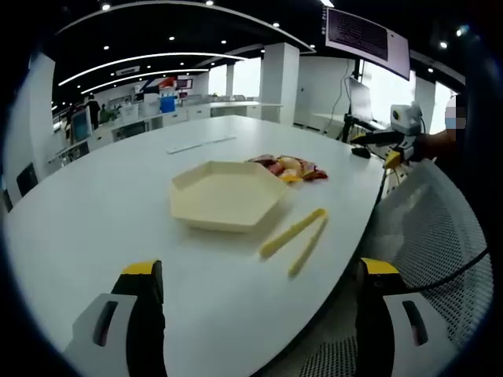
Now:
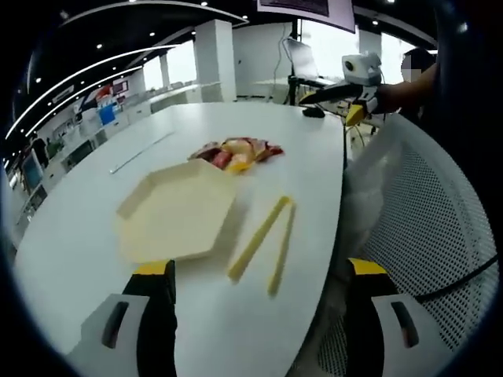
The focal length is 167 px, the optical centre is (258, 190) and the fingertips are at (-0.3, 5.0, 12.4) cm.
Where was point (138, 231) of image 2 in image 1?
[188, 201]
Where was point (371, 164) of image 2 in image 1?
[399, 200]
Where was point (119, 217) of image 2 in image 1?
[173, 186]
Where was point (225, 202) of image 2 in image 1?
[270, 200]
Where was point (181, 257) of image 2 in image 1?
[224, 225]
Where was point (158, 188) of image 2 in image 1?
[213, 175]
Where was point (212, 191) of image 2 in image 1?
[261, 190]
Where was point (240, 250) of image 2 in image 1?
[274, 237]
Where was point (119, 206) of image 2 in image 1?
[176, 176]
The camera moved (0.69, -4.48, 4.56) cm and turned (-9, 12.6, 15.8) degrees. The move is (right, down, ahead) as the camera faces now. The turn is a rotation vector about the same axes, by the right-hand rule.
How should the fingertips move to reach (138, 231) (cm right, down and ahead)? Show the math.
In image 1: (188, 201)
Lens distortion: too large to triangulate
Estimated depth ≈ 20.7 cm
Right of the camera ≈ -18.9 cm
Down from the camera ≈ 6.4 cm
From the fingertips = (right, down, depth) - fingertips = (-18.9, 6.4, 20.7) - (-0.3, 5.0, 12.4) = (-18.6, 1.4, 8.3) cm
Between the fingers? no
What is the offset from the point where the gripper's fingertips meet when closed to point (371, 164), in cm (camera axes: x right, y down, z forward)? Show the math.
In image 1: (399, 200)
Lens distortion: too large to triangulate
Estimated depth ≈ 24.6 cm
Right of the camera ≈ 20.3 cm
Down from the camera ≈ -4.7 cm
From the fingertips = (right, down, depth) - fingertips = (20.3, -4.7, 24.6) - (-0.3, 5.0, 12.4) = (20.6, -9.7, 12.2) cm
Between the fingers? no
